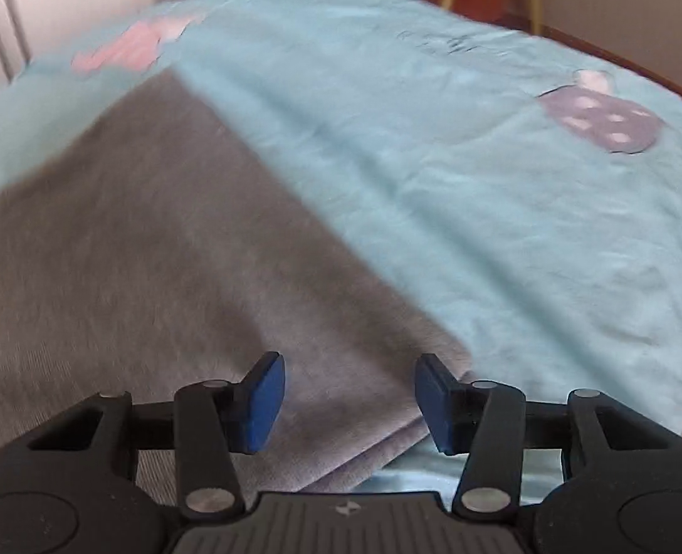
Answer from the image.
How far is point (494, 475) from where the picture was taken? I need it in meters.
roughly 0.063 m

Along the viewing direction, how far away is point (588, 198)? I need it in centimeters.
roughly 24.1 cm

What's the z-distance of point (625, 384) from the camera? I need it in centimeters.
roughly 16.5 cm

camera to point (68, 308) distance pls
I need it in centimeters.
roughly 19.7 cm

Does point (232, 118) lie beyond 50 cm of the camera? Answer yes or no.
no

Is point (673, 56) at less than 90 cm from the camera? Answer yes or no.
no

